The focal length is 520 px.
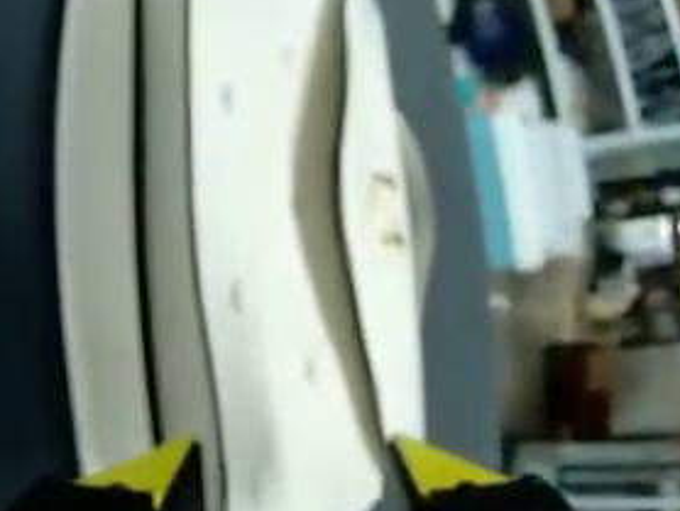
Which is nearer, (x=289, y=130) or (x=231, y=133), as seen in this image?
(x=231, y=133)

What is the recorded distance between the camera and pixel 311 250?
147 mm

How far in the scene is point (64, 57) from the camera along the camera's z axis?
0.133 m

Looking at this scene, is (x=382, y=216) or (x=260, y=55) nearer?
(x=260, y=55)

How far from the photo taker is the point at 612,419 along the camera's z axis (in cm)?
413.0

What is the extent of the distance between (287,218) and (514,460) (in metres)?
3.655

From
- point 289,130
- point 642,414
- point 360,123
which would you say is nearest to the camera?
point 289,130

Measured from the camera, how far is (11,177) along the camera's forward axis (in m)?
0.122

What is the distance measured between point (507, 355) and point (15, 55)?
3947mm

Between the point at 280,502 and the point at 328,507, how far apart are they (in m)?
0.025

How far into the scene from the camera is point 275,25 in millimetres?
137

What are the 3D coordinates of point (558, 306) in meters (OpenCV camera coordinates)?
(1.991, 0.467, 4.414)

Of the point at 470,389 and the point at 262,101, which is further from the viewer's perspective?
the point at 470,389

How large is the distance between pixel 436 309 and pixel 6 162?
1.034 ft

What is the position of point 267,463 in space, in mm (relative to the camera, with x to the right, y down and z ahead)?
(-17, 51, 118)

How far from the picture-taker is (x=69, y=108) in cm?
13.2

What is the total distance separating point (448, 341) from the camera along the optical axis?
40.3 cm

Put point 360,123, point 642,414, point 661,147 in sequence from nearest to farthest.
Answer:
point 360,123, point 661,147, point 642,414

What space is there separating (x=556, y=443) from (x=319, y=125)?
137.37 inches

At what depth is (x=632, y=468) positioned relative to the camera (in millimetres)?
2589

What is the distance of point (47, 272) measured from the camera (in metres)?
0.131

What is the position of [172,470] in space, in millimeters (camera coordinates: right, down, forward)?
(-31, 41, 88)

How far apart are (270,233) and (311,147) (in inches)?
1.35
